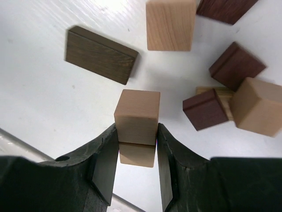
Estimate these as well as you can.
Q: What distance is the smooth tan cube at 136,110 from the camera at (inches)?
A: 4.7 inches
Q: the flat dark slab at 101,55 further from lens than the spot at 179,202
Write 1 for yes and 0 for no.
A: 1
Q: between the spot at 205,153 and the spot at 16,70 which is further from camera
A: the spot at 205,153
Q: Of the spot at 130,155 and the spot at 133,204, is the latter farther from the camera? Write 1 for yes and 0 for no.
A: 1
Q: what's the real distance the smooth tan cube at 136,110 to the flat dark slab at 101,55
Use inches.
A: 2.4 inches
Q: The spot at 166,31 or the spot at 175,79: which one is farther away from the camera?
A: the spot at 175,79
